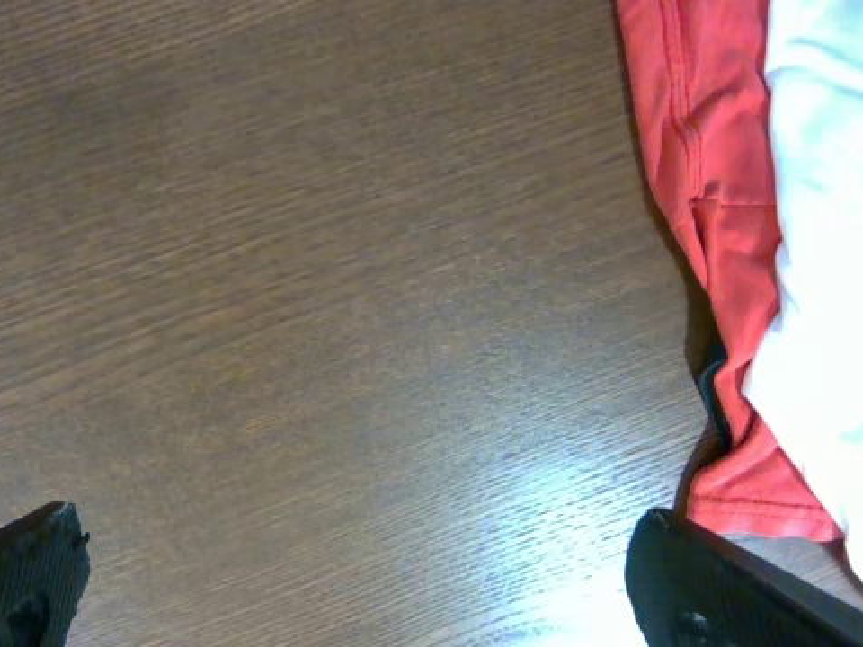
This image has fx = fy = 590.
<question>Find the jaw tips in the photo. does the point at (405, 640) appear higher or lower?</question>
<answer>lower</answer>
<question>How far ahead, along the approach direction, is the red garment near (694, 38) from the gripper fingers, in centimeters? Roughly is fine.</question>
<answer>18 centimeters</answer>
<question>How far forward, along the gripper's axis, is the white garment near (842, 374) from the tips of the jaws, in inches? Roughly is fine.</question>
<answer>5 inches</answer>
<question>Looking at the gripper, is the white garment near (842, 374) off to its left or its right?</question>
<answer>right</answer>
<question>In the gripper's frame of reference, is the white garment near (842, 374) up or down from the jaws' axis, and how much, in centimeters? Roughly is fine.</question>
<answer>down: 4 centimeters</answer>
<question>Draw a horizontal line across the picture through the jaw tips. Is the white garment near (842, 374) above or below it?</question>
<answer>above</answer>
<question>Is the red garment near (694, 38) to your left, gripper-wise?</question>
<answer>no</answer>
